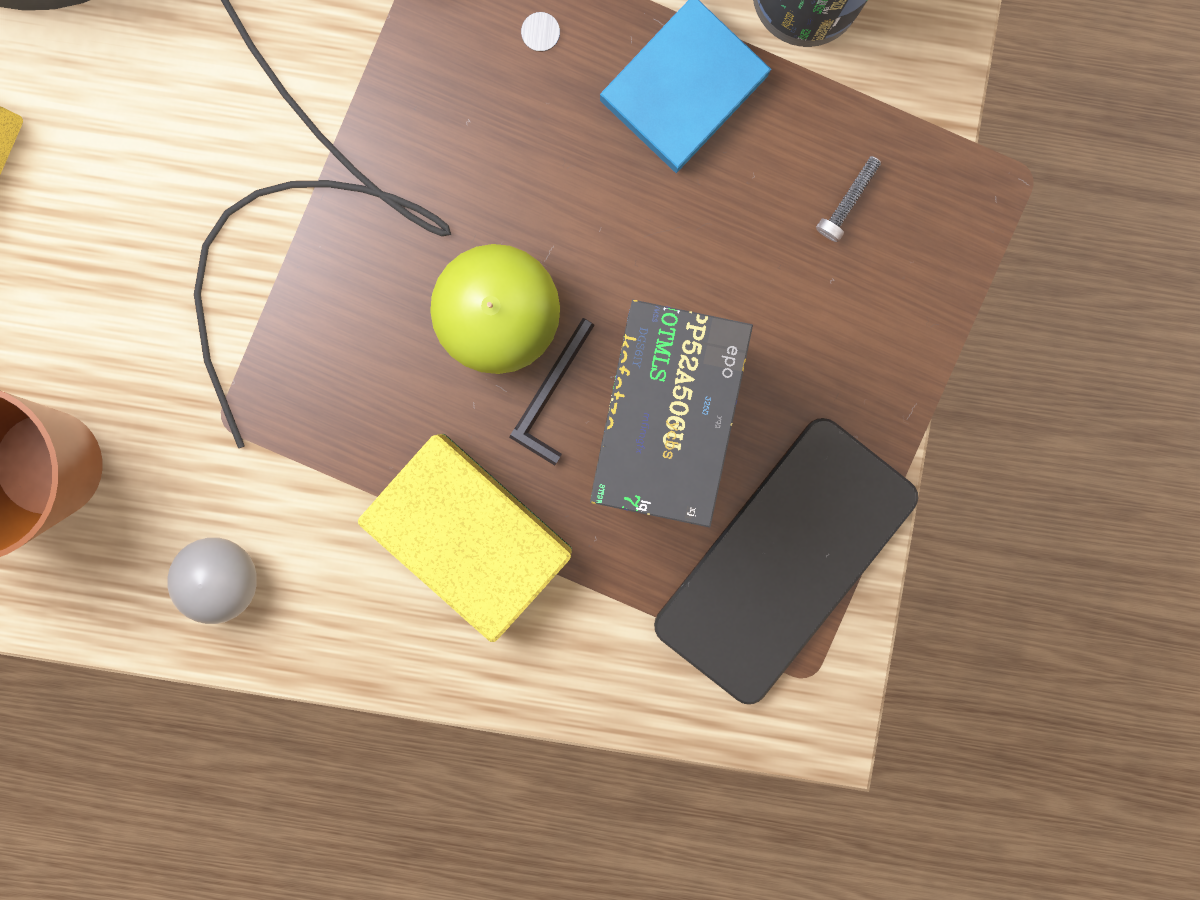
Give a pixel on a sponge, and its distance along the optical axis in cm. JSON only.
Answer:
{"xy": [466, 536], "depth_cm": 78.7}

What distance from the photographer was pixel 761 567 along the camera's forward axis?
0.816m

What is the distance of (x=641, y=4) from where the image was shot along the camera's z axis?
2.667 feet

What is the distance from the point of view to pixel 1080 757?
1.536m

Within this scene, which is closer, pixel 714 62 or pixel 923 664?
pixel 714 62

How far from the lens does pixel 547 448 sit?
0.816 m

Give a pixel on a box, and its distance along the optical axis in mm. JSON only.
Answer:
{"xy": [671, 413], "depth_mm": 680}

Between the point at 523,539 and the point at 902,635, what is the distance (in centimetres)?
84.2

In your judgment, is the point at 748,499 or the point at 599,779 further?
the point at 599,779

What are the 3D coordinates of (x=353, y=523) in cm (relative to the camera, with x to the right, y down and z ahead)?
(-14.2, 4.2, 82.5)

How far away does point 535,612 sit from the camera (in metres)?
0.827

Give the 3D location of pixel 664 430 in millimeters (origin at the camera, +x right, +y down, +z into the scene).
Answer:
(31, -9, 680)

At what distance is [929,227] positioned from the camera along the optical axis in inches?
32.15

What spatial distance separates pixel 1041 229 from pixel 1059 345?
0.407 ft

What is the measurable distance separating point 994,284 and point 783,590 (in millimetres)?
809

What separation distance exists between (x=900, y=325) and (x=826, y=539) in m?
0.129

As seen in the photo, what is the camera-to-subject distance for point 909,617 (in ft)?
5.023

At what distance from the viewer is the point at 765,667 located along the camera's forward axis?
818 millimetres
